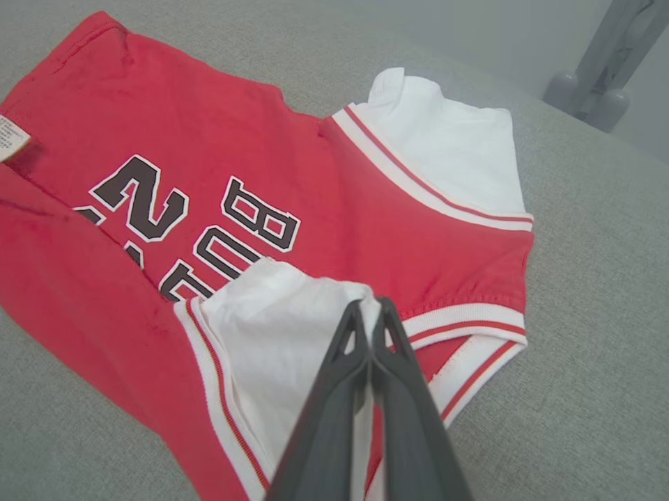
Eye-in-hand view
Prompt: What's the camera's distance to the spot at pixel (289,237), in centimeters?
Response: Maybe 21.5 centimeters.

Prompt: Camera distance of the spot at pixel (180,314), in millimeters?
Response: Somewhere near 196 millimeters.

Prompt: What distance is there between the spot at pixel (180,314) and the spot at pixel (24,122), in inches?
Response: Roughly 8.6 inches in a straight line.

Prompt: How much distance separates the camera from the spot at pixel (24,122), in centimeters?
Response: The spot at pixel (24,122) sits about 28.2 centimeters away.

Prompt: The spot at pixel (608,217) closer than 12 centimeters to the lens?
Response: No

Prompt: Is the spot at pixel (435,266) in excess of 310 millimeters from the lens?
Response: No

